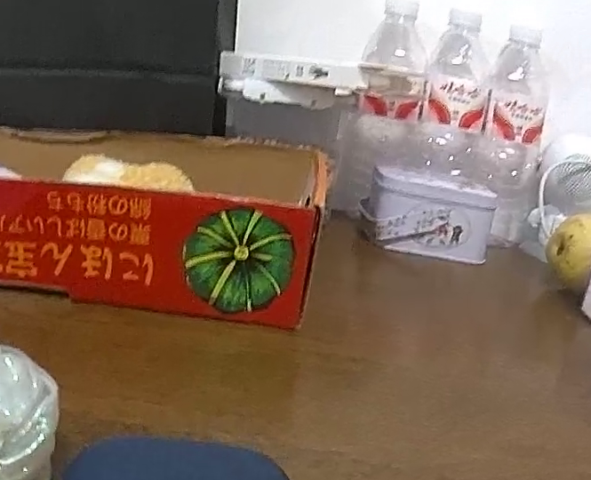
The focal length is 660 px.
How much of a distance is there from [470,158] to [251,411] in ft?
1.391

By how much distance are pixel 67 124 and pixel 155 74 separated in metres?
0.092

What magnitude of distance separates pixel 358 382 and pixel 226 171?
29.1 centimetres

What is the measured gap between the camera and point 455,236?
557mm

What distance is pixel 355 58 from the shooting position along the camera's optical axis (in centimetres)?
65.7

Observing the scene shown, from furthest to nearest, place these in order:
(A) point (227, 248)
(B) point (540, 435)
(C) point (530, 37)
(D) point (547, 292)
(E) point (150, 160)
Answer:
(C) point (530, 37), (E) point (150, 160), (D) point (547, 292), (A) point (227, 248), (B) point (540, 435)

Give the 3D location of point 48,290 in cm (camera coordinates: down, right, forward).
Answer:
(2.6, -14.4, 36.9)

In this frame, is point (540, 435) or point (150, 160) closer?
point (540, 435)

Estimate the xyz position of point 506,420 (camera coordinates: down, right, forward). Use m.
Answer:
(0.083, 0.104, 0.301)

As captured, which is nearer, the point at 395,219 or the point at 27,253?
the point at 27,253

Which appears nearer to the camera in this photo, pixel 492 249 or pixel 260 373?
pixel 260 373

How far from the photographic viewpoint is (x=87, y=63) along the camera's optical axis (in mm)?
556

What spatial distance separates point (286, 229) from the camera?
0.345 m

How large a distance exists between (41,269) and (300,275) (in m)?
0.146

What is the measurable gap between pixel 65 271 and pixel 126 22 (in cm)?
28.3

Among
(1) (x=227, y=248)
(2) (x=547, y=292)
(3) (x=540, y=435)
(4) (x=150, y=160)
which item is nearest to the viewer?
(3) (x=540, y=435)

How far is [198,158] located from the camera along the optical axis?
0.559 metres

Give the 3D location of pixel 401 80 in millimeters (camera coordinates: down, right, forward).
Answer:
(-133, 87, 530)

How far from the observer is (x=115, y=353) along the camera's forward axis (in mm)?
310

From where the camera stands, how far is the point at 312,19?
2.123 ft

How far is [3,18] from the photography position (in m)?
0.548

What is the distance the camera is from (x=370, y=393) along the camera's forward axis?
30.6cm

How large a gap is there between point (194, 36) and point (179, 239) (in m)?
0.261
